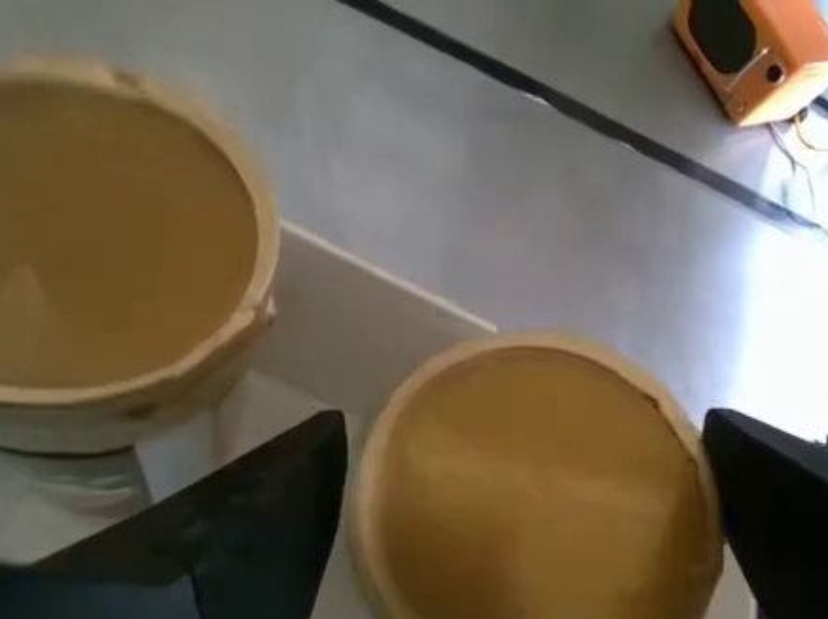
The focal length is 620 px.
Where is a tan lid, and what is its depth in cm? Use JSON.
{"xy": [539, 538], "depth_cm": 10.0}
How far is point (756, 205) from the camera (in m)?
1.81
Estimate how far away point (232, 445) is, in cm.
18.6
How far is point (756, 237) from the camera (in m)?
1.75
